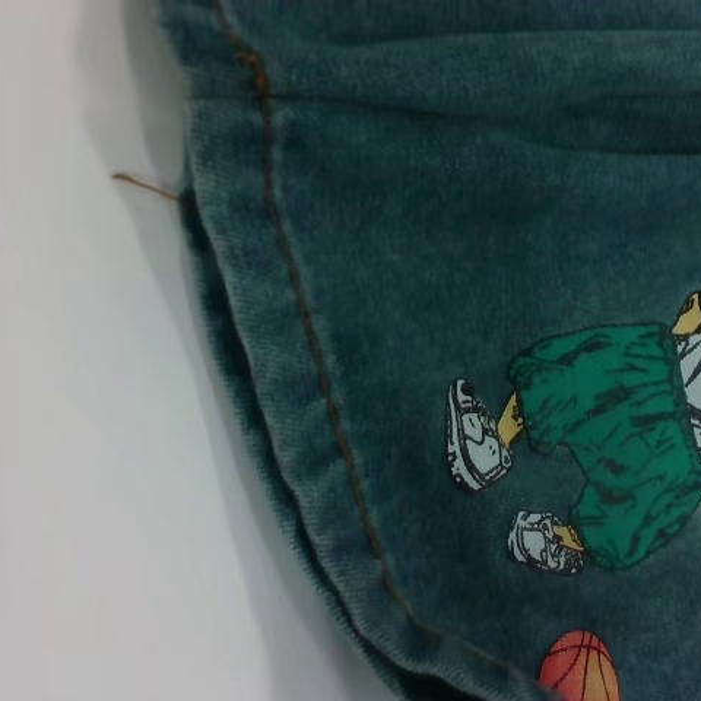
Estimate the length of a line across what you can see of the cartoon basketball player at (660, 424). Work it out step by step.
Real span ≈ 5.4 cm
Edges: (614, 325), (697, 503)
Span in pixels = √((697 - 614)² + (503 - 325)²) = 196 px
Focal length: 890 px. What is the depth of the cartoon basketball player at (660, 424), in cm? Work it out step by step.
Depth = focal length · real span / span in pixels = 890 · 5.4 / 196 = 24.5 cm
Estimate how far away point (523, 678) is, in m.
0.198
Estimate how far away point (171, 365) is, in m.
0.170
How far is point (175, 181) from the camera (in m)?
0.176
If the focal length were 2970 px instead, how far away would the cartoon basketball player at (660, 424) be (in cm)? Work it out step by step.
Depth = focal length · real span / span in pixels = 2970 · 5.4 / 196 = 81.8 cm
